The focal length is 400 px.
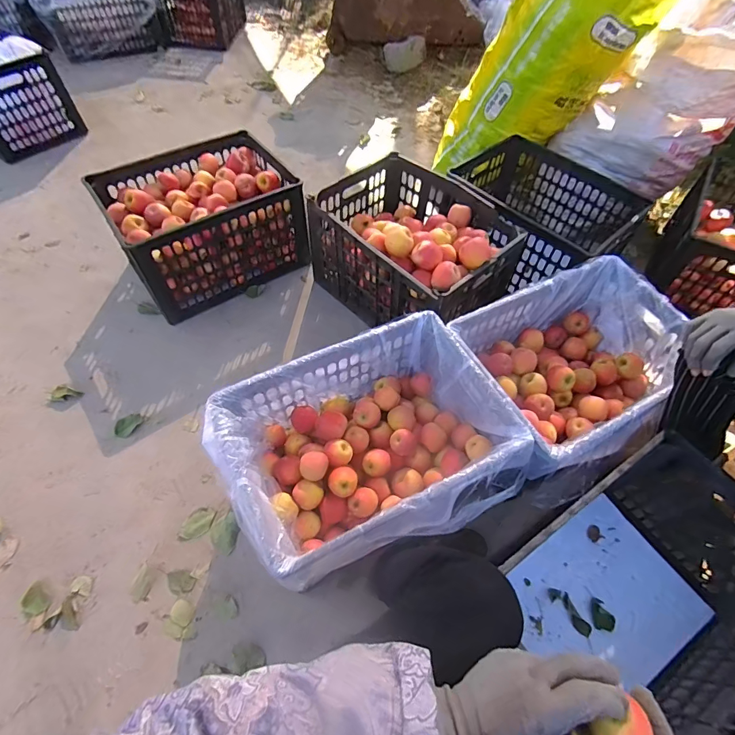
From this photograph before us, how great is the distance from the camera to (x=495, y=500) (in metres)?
0.684

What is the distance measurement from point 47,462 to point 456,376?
3.148 feet

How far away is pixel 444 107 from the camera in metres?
1.996

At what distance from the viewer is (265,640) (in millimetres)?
738

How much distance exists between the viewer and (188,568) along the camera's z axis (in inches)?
31.84

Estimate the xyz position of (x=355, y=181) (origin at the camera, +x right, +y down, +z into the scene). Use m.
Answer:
(-0.031, -0.533, 1.178)

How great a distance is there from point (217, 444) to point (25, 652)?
0.550 meters

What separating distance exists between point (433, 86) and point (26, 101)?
1761mm

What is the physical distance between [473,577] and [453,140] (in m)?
1.542

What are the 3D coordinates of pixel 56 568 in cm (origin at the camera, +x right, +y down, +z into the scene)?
(-62.7, 40.8, 79.6)

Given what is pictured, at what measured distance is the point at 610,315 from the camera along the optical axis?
101.4 cm

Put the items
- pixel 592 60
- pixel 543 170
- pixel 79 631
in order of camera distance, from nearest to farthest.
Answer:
pixel 79 631 < pixel 592 60 < pixel 543 170

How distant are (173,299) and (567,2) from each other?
4.249 feet

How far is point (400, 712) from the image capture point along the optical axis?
0.301 metres

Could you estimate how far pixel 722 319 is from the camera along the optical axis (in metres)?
0.605

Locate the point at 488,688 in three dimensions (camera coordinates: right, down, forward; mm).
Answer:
(99, 263, 313)

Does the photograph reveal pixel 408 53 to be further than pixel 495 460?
Yes

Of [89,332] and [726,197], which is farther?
[726,197]

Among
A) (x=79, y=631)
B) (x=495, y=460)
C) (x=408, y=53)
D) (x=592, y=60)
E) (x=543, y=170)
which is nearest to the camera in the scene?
(x=495, y=460)

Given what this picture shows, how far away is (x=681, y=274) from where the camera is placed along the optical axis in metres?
1.136

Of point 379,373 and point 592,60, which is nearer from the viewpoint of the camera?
point 379,373

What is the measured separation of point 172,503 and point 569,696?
32.92 inches

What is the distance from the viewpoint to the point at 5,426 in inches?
38.66
